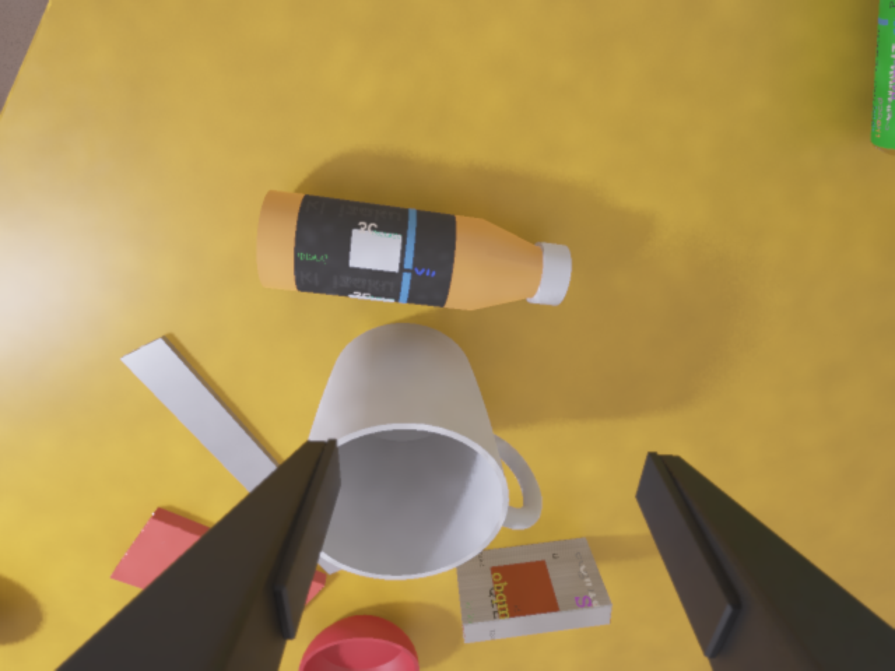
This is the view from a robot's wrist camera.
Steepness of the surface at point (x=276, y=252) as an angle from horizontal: 5°
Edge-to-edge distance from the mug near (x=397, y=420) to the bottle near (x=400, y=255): 2.2 cm
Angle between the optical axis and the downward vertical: 28°
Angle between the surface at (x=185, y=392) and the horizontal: 0°
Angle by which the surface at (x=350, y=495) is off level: 88°
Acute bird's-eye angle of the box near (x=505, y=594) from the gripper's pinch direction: 7°
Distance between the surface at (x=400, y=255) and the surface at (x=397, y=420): 7.0 cm
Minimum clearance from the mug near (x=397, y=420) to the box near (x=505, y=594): 10.7 cm
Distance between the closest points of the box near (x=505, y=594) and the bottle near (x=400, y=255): 20.9 cm
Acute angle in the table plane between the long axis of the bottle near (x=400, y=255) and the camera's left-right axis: 9°
